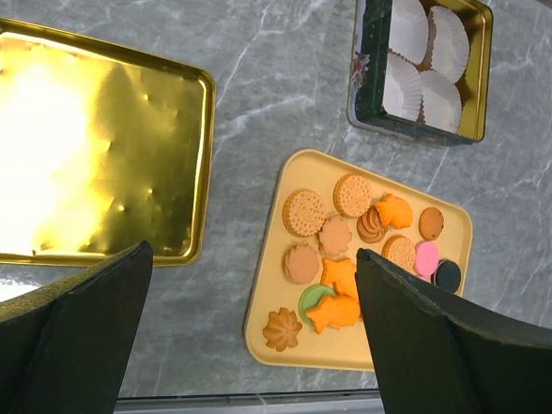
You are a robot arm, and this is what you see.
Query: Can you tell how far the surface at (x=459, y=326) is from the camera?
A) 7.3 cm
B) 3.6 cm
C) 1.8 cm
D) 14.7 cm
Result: A
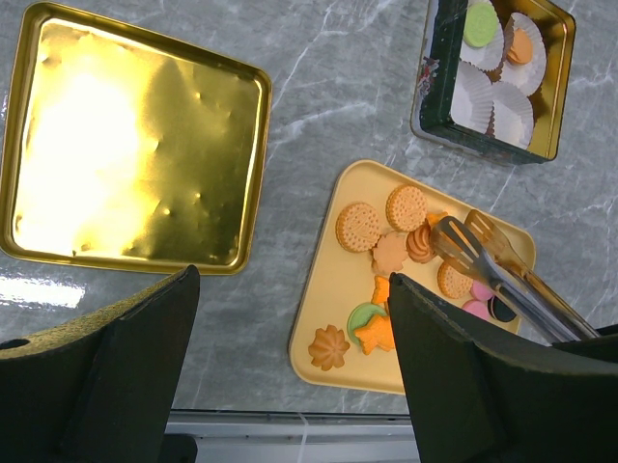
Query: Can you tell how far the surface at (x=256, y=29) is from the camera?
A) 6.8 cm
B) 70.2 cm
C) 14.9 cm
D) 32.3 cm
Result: D
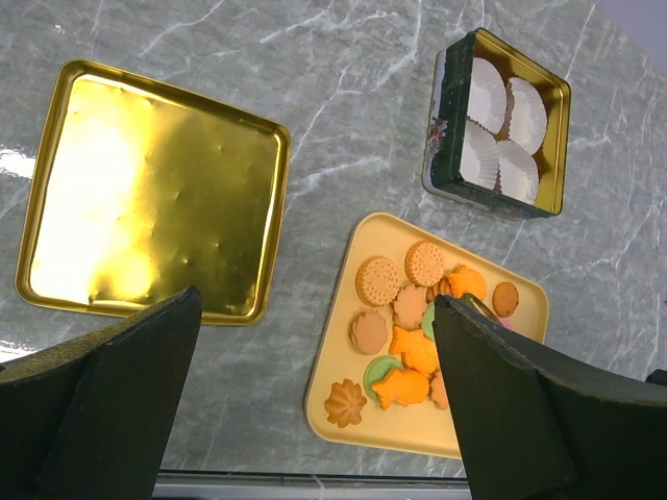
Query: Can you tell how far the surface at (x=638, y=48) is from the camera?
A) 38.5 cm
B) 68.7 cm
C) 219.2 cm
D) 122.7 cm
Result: B
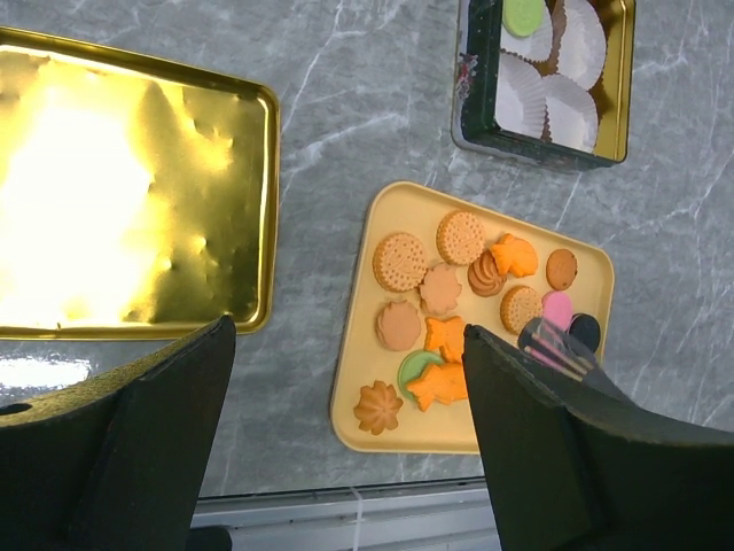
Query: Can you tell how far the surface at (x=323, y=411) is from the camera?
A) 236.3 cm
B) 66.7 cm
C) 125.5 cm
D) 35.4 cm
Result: D
